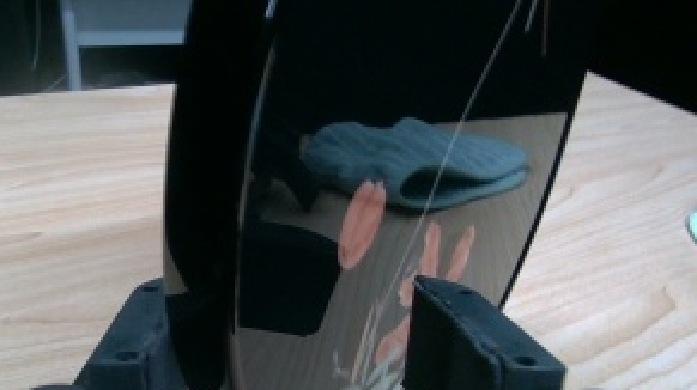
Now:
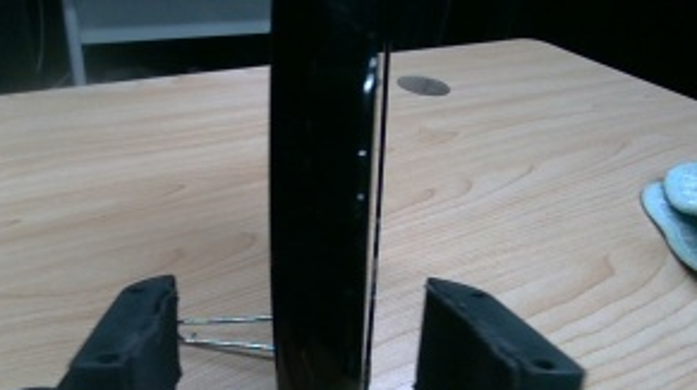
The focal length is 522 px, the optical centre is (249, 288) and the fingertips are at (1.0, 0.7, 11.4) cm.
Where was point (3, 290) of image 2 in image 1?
[25, 314]
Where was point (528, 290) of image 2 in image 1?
[590, 324]
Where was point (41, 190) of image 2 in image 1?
[62, 200]
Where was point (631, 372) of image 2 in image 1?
out of view
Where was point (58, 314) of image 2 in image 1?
[87, 343]
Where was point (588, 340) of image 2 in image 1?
[662, 382]
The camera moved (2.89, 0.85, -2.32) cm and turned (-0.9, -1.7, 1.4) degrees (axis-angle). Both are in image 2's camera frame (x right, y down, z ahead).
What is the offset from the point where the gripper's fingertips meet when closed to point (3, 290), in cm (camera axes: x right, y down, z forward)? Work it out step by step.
Same point in image 1: (25, 314)
Lens distortion: small
Corrected for the turn = (25, 314) rotated by (0.9, 1.7, -1.4) degrees = (44, 311)
Disparity in x = 44 - 3 = 41 px
Pixels from centre = 44 - 249 = -205 px
Depth = (focal length × move right - pixels from centre × move ahead) / disparity = (522 × 2.89 - (-205) × (-2.32)) / 41 = (1508.58 - 475.6) / 41 = 1032.98 / 41 = 25.2 cm
Right of the camera = (x - centre x) × depth / focal length = (3 - 249) × 25.2 / 522 = -11.9 cm
Down from the camera = (y - centre y) × depth / focal length = (290 - 288) × 25.2 / 522 = 0.1 cm
From the fingertips = (right, down, depth) - fingertips = (-11.9, 0.1, 25.2) - (1.0, 0.7, 11.4) = (-12.9, -0.6, 13.8) cm
Is that point where the fingertips would close? no
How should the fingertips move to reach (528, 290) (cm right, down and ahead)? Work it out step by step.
Same point in image 1: (590, 324)
Lens distortion: small
Corrected for the turn = (590, 324) rotated by (0.9, 1.7, -1.4) degrees = (613, 308)
Disparity in x = 613 - 528 = 85 px
Pixels from centre = 613 - 249 = 364 px
Depth = (focal length × move right - pixels from centre × move ahead) / disparity = (522 × 2.89 - 364 × (-2.32)) / 85 = (1508.58 - (-844.48)) / 85 = 2353.06 / 85 = 27.7 cm
Right of the camera = (x - centre x) × depth / focal length = (528 - 249) × 27.7 / 522 = 14.8 cm
Down from the camera = (y - centre y) × depth / focal length = (290 - 288) × 27.7 / 522 = 0.1 cm
From the fingertips = (right, down, depth) - fingertips = (14.8, 0.1, 27.7) - (1.0, 0.7, 11.4) = (13.8, -0.6, 16.3) cm
Is that point where the fingertips would close? no
